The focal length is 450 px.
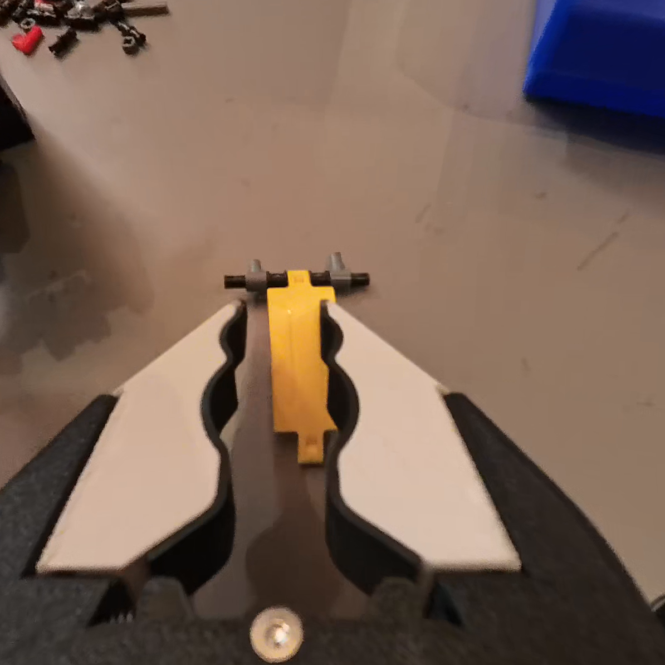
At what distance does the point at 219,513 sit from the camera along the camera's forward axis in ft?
0.223

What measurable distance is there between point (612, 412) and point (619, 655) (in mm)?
127

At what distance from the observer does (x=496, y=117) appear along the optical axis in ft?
0.713

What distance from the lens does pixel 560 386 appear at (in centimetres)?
16.9

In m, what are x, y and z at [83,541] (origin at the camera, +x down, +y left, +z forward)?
(0.031, 0.037, 0.061)

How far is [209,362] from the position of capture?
0.102 meters

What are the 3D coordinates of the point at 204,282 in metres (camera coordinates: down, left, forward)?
(-0.019, 0.052, 0.175)

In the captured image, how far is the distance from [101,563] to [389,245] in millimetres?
155

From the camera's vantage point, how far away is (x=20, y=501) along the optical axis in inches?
2.60

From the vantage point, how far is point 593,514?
152 mm

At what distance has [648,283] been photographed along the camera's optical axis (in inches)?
7.38

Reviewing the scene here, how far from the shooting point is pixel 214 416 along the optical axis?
3.70 inches

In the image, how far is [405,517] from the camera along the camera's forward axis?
7.0 cm

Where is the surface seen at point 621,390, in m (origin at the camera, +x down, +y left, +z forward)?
(0.021, -0.100, 0.170)
